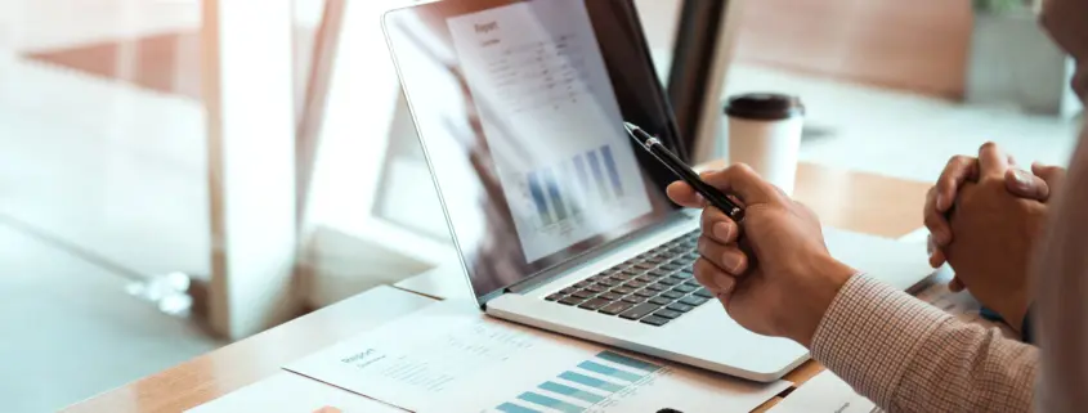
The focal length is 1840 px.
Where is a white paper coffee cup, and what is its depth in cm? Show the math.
Pixel: (766, 135)
Edge pixels: (752, 94), (787, 193)
Size in the image = √((787 − 752)² + (193 − 94)²) = 105 px
Actual size ≈ 10.5 cm
Depth = focal length × actual size / size in the image = 1840 × 10.5 / 105 = 184.0 cm
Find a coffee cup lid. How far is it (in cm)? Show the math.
Pixel: (764, 106)
Edge pixels: (725, 106), (804, 107)
Size in the image = √((804 − 725)² + (107 − 106)²) = 79 px
Actual size ≈ 7.8 cm
Depth = focal length × actual size / size in the image = 1840 × 7.8 / 79 = 181.7 cm
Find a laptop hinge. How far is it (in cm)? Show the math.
Pixel: (594, 255)
Edge pixels: (483, 301), (686, 214)
Size in the image = √((686 − 483)² + (301 − 214)²) = 221 px
Actual size ≈ 19.2 cm
Depth = focal length × actual size / size in the image = 1840 × 19.2 / 221 = 159.9 cm
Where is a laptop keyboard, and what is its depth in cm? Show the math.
Pixel: (644, 286)
Edge pixels: (545, 299), (693, 274)
Size in the image = √((693 − 545)² + (299 − 274)²) = 150 px
Actual size ≈ 12.7 cm
Depth = focal length × actual size / size in the image = 1840 × 12.7 / 150 = 155.8 cm
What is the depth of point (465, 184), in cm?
154.7
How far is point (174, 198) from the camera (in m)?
1.911
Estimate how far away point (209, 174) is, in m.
1.920
